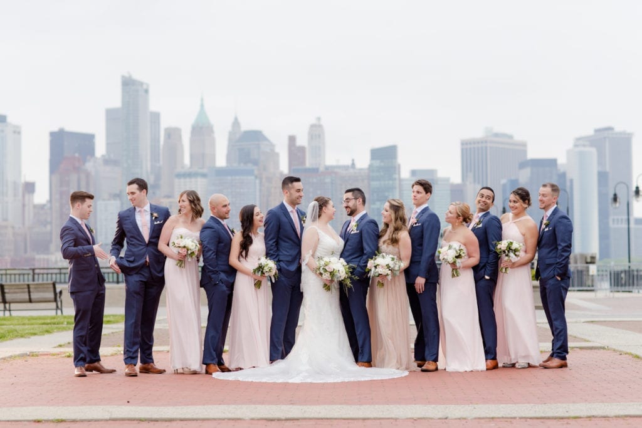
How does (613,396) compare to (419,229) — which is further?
(419,229)

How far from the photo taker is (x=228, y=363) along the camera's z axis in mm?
11602

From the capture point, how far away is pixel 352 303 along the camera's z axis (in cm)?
1142

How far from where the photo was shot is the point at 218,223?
11336 millimetres

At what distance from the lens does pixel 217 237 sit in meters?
11.3

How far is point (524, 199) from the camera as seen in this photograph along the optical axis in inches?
463

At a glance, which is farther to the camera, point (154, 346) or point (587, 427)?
point (154, 346)

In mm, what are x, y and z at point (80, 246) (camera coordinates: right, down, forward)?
(-2829, 384, 11141)

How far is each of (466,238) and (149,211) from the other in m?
3.86

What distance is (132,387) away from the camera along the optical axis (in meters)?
10.0

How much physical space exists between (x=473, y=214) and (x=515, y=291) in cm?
112

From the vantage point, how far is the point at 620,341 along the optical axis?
48.8 ft

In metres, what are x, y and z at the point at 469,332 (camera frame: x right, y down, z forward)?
(1.79, 1.43, 11.45)

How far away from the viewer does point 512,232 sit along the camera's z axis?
1187cm

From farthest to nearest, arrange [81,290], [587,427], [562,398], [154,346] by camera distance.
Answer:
[154,346] → [81,290] → [562,398] → [587,427]

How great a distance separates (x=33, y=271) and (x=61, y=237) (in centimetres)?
2025

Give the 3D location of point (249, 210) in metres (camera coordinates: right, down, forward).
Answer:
(-0.87, -0.04, 11.48)

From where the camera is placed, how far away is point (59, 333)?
1764 cm

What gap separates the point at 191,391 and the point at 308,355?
1.77m

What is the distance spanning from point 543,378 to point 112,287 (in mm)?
20231

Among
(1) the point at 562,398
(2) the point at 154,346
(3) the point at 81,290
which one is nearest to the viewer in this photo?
(1) the point at 562,398

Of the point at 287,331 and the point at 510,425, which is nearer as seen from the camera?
the point at 510,425

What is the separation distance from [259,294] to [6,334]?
25.4 ft
